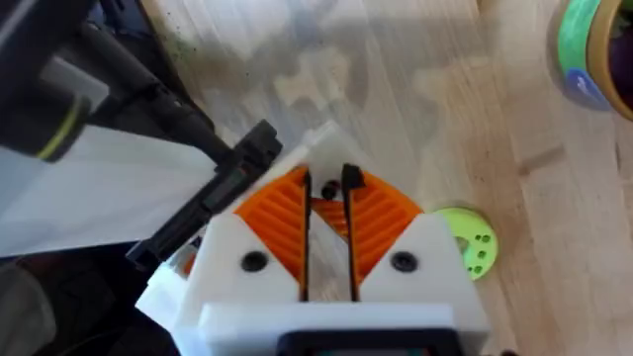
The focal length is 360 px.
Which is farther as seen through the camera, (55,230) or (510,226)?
(510,226)

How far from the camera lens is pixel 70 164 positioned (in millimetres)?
123

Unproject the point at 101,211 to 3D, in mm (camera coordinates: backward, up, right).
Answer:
(-155, -17, -94)

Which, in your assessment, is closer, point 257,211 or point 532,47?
point 257,211

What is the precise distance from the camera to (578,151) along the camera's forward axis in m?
0.372

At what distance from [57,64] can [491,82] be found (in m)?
0.359

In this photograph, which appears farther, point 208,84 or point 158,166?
point 208,84

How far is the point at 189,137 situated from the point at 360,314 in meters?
0.153

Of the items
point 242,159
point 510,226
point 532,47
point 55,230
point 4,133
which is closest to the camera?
point 4,133

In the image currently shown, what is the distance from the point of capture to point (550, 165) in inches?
14.85

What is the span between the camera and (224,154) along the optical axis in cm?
21.4

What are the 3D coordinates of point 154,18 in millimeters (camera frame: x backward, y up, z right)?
(-363, 155, -166)

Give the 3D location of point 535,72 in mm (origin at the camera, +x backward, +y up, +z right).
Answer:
(-352, 98, 210)

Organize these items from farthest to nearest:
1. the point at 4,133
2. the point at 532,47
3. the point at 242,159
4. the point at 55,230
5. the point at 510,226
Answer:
the point at 510,226, the point at 532,47, the point at 242,159, the point at 55,230, the point at 4,133

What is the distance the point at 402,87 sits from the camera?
36.2cm

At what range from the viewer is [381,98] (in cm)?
36.7

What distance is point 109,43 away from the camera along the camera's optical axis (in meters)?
0.203

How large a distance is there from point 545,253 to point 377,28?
31.0 cm

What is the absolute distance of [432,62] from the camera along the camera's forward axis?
0.354 metres

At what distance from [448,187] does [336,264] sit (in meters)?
0.155

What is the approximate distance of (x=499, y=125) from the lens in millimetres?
369

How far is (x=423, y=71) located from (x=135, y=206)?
290mm

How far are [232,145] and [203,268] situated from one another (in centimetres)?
29.0
